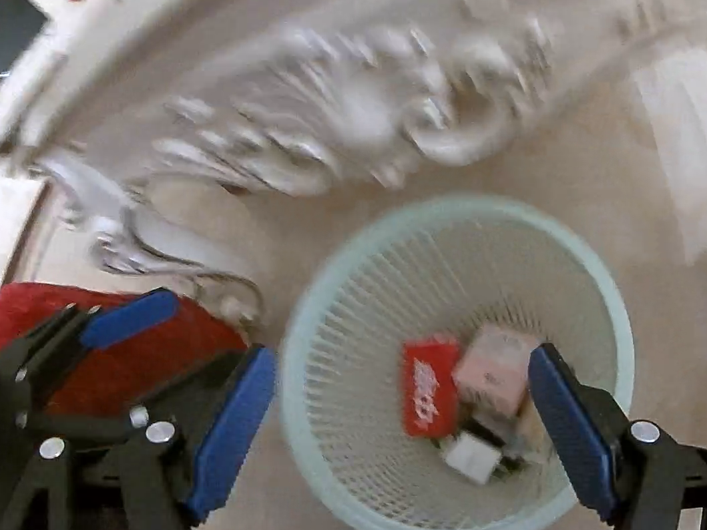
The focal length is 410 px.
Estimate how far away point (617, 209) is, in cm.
49.4
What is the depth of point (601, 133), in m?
0.554
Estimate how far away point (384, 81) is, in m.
0.223
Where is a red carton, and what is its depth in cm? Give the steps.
Pixel: (431, 402)
Edge pixels: (403, 387), (456, 389)
Apparent span = sqrt((456 - 403)**2 + (389 - 387)**2) = 53 px
Physical span ~ 5.4 cm
Depth = focal length * physical span / apparent span = 410 * 5.4 / 53 = 41.8 cm
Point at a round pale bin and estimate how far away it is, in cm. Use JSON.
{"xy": [454, 263], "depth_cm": 37.6}
